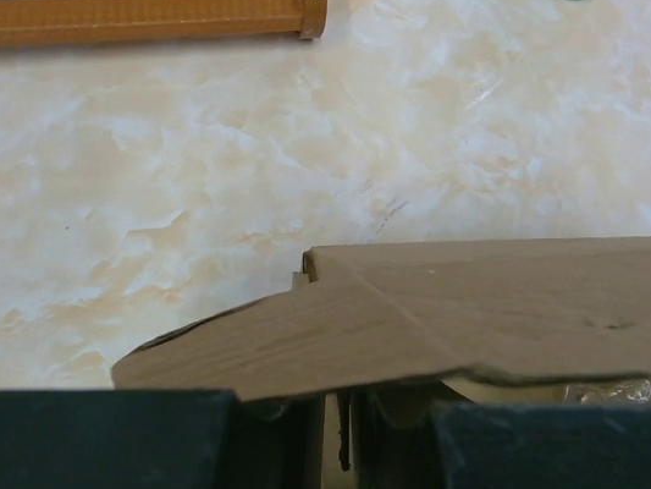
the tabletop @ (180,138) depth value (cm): 23.0
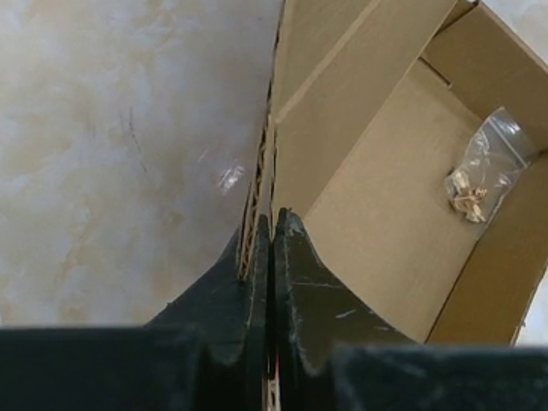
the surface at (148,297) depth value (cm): 26.8
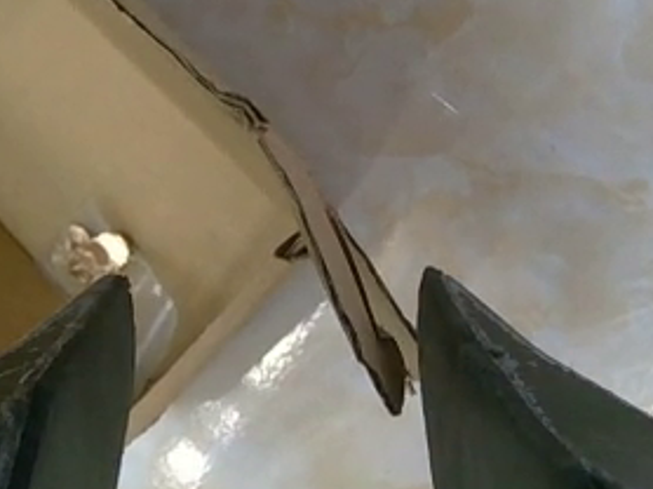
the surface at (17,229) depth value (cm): 32.2
